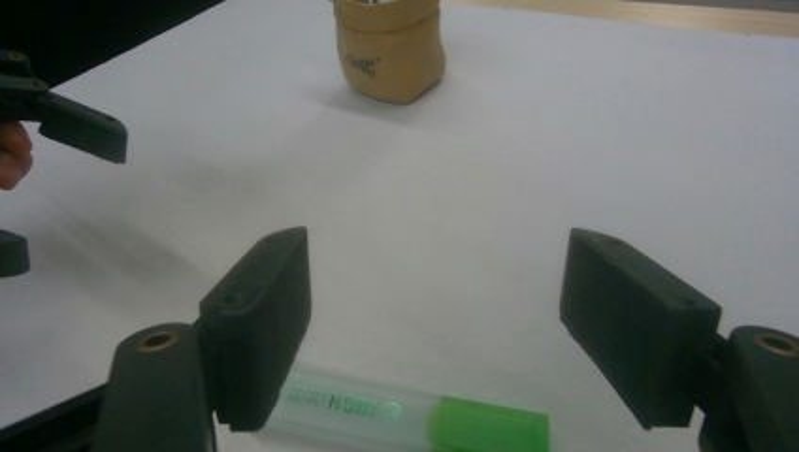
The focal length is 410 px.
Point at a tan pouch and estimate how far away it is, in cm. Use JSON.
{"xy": [392, 61], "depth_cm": 29.5}
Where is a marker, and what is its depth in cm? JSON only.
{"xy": [364, 417], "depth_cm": 16.8}
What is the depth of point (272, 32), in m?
0.47
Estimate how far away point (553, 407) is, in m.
0.16
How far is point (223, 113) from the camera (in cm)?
35.8
